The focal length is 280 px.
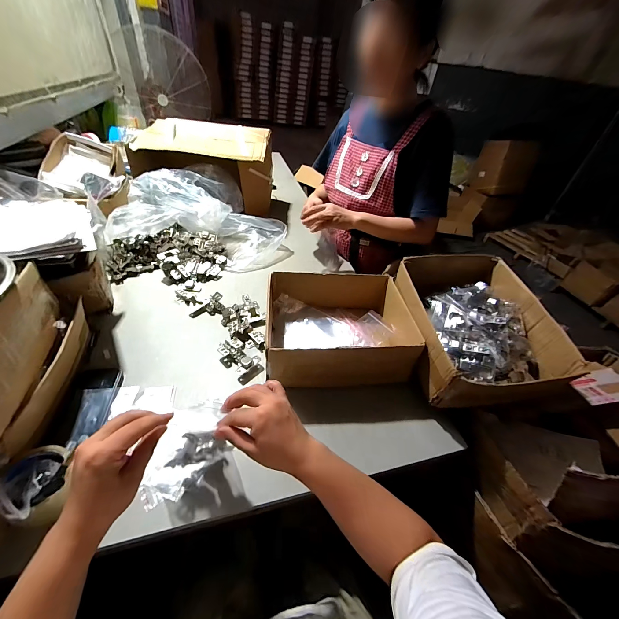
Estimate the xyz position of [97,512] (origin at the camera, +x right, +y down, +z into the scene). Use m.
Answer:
(-0.208, 0.200, 0.273)

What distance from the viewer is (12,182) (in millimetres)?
804

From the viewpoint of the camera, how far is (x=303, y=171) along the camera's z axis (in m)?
1.86

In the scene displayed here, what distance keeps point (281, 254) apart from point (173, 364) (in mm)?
520

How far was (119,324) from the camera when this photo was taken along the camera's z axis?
68.1cm

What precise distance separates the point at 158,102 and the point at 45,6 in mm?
1115

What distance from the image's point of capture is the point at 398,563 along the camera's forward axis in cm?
32.2

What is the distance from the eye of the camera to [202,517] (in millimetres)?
423

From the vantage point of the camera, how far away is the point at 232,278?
860mm

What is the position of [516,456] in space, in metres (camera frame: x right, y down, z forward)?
(0.415, 0.294, 0.557)

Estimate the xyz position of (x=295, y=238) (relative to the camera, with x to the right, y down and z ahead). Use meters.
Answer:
(-0.054, -0.276, 1.086)

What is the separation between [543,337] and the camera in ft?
1.93

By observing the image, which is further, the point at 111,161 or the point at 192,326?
the point at 111,161

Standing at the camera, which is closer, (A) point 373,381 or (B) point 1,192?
(A) point 373,381

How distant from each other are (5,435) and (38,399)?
0.199ft

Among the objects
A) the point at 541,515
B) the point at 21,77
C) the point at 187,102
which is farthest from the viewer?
the point at 187,102

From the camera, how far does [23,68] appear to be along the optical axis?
881 mm

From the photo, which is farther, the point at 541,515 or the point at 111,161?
the point at 111,161

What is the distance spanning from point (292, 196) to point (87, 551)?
4.534 feet

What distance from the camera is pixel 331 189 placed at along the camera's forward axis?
0.95m

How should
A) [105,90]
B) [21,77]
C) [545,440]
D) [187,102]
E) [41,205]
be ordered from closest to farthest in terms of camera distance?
[545,440], [41,205], [21,77], [105,90], [187,102]

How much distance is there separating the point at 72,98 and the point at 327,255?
1265mm

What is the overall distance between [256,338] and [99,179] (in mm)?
799
